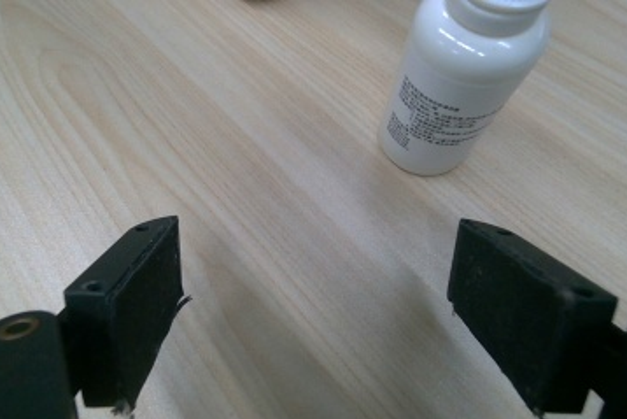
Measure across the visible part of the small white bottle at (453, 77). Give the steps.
Real span: about 2.7 cm
Edges: (404, 62), (509, 96)
Span in pixels = sqrt((509 - 404)^2 + (96 - 62)^2) = 110 px
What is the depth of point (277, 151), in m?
0.135
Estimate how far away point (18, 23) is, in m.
0.165
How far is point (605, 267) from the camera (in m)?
0.115
